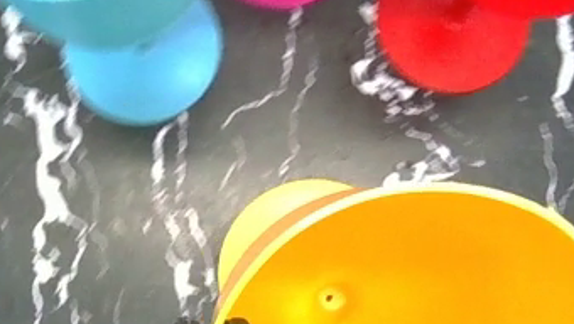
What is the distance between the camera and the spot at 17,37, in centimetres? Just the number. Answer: 35.3
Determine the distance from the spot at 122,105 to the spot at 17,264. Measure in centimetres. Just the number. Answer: 9.0
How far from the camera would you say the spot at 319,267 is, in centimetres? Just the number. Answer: 17.5
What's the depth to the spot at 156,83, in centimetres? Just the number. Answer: 35.1
